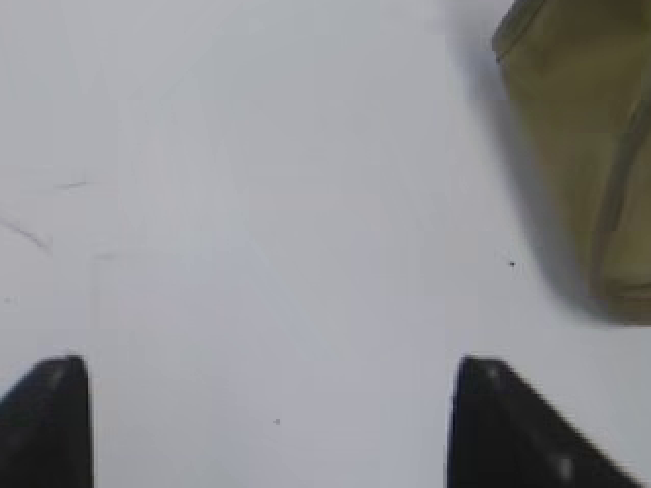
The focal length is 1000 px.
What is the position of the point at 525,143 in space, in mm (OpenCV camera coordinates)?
(84, -43, 431)

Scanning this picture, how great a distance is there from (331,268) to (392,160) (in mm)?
63

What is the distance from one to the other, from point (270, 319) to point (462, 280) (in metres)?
0.075

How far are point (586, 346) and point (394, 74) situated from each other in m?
0.154

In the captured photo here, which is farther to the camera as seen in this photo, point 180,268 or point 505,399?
point 180,268

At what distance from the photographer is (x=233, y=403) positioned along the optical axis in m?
0.352

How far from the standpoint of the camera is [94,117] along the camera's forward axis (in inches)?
17.03

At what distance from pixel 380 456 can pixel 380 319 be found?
5.3 cm

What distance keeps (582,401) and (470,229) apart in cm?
8.0

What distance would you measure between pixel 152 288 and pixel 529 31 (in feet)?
0.603

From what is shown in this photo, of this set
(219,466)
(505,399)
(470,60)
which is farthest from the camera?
(470,60)

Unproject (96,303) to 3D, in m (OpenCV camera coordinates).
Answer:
(-0.086, 0.022, 0.374)

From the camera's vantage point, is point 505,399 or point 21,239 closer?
point 505,399

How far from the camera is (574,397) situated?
1.180ft

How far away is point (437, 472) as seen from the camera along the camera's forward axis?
0.340 m

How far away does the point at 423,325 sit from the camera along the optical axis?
14.76 inches

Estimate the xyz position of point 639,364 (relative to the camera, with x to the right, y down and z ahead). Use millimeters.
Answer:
(110, 42, 369)

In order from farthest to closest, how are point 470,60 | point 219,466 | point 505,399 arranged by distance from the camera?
point 470,60 > point 219,466 > point 505,399

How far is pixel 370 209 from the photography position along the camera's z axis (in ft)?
1.335

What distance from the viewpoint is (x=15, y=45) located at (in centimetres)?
45.9

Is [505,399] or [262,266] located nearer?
[505,399]

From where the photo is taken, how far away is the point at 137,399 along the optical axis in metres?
0.351

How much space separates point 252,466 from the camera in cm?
33.8
